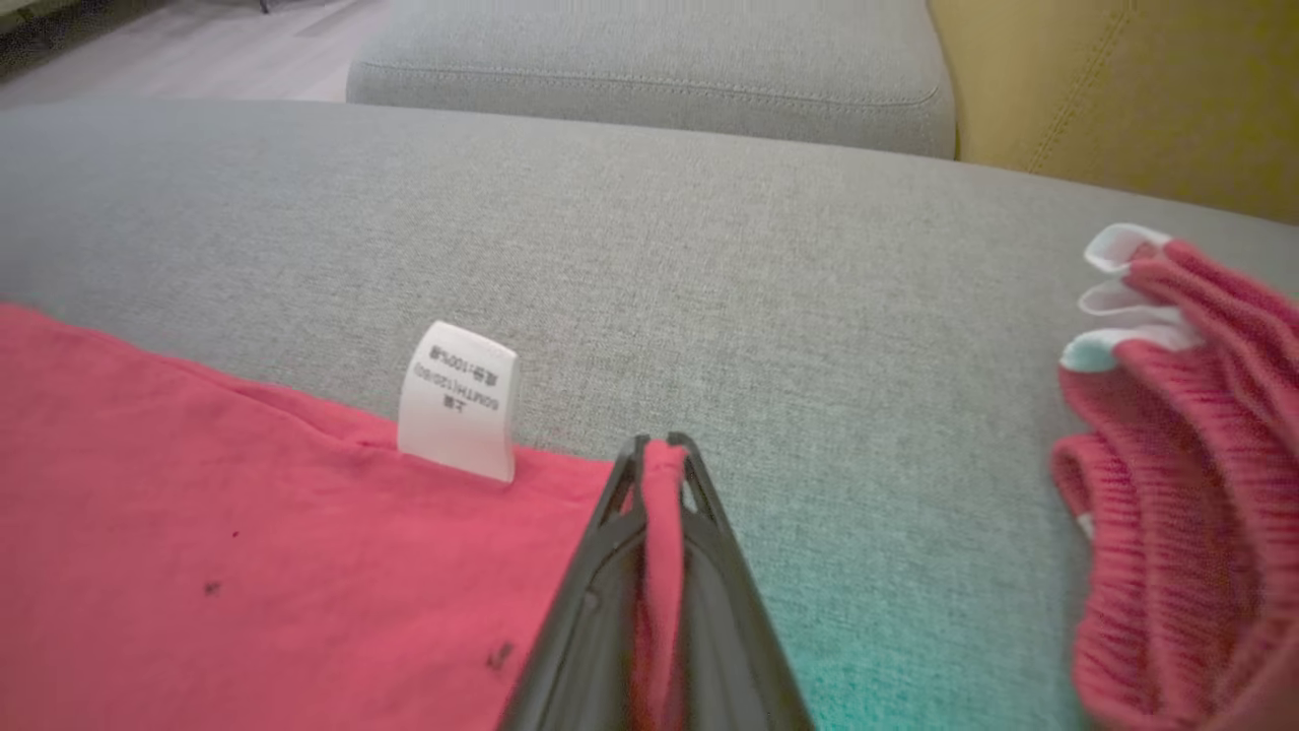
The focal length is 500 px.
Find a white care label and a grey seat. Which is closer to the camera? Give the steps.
White care label: at (449, 379), depth: about 10.5 cm
Grey seat: at (814, 72), depth: about 39.1 cm
Depths: 10.5 < 39.1
Answer: white care label
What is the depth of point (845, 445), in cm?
13.4
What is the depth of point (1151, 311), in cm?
11.3
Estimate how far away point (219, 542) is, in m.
0.110
